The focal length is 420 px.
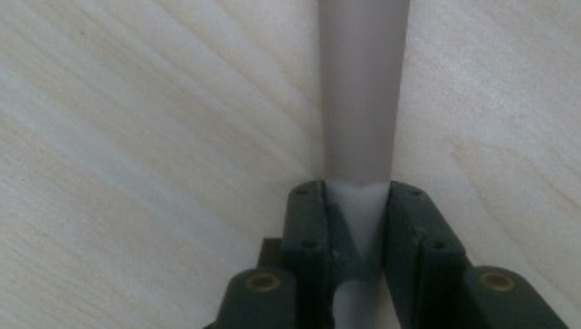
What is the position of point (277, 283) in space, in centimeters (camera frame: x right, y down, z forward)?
(-0.2, 2.0, 6.9)

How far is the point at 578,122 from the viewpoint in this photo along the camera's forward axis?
108 mm

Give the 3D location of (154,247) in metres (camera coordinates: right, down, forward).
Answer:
(-0.038, 0.024, 0.120)

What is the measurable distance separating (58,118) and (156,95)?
0.028 m

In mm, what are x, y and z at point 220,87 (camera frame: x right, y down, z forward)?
(-18, -20, 112)

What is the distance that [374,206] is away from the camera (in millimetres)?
85

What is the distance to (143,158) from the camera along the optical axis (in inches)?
4.58

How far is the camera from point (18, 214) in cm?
12.1

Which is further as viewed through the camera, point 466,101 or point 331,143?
point 466,101

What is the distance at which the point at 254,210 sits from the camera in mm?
116

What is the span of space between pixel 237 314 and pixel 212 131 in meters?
0.062

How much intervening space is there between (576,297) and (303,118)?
3.69 inches

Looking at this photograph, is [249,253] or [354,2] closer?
[354,2]

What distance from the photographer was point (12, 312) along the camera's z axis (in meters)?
0.125

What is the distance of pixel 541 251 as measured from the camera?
0.370ft

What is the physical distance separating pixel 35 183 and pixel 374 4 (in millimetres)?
102

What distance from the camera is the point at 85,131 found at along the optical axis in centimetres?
11.6

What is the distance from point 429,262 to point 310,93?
58 millimetres

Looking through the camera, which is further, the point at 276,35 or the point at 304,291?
the point at 276,35

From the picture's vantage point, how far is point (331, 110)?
0.272ft

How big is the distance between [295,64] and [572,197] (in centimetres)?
8.4
